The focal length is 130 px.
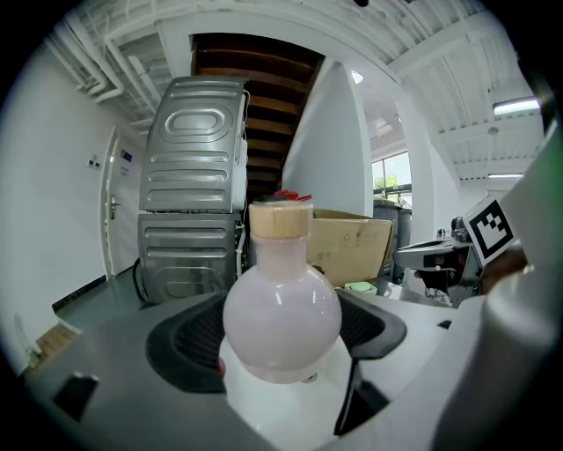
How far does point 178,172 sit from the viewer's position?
498mm

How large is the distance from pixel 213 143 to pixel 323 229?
63.1cm

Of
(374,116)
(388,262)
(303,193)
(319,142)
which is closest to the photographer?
(388,262)

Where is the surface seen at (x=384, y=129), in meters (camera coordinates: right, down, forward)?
(4.032, -3.768, 3.718)

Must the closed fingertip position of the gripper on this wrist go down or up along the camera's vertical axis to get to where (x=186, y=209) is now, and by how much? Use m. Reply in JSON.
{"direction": "up", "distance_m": 0.132}

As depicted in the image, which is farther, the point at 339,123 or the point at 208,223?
the point at 339,123

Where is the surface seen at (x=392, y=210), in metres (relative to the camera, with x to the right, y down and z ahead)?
(1.054, -0.154, 1.040)

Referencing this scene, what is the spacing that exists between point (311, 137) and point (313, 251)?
1517 mm

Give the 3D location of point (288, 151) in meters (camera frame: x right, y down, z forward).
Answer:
(0.107, -1.085, 1.762)

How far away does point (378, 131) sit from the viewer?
154.49 inches

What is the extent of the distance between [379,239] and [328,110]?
1.321 metres

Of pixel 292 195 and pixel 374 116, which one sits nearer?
pixel 292 195

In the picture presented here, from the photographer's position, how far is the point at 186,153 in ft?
1.641

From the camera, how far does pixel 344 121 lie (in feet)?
2.863

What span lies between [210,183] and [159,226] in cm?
32.0

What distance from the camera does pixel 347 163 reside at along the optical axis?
91.0 cm

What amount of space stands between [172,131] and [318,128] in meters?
1.384

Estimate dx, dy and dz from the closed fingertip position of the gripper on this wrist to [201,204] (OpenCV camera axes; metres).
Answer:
(-0.372, -0.152, 0.440)

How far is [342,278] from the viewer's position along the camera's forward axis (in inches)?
19.79

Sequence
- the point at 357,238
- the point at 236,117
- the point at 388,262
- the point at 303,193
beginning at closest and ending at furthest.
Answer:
the point at 357,238 → the point at 236,117 → the point at 388,262 → the point at 303,193

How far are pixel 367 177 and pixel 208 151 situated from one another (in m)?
0.959

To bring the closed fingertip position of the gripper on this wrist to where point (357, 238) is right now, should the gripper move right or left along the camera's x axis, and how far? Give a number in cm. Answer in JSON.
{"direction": "right", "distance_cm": 29.3}

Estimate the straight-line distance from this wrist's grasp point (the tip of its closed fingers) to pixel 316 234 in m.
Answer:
0.334

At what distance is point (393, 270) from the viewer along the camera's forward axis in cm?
114.3

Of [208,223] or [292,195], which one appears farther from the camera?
[292,195]

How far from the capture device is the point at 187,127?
0.483 metres

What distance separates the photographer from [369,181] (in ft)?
2.579
